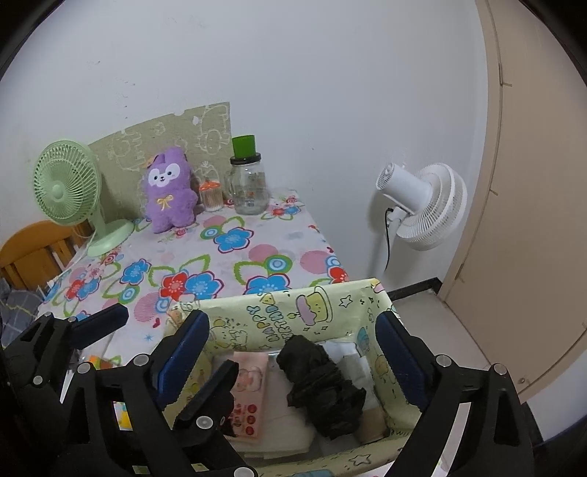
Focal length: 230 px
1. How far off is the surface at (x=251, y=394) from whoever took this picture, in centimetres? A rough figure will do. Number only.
17
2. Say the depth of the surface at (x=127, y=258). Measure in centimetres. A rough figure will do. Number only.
42
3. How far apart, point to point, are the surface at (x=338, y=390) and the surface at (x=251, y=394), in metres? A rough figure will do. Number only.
0.08
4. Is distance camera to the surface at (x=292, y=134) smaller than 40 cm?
No
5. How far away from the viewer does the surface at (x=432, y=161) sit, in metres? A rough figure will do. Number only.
0.70
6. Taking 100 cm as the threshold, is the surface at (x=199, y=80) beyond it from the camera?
No
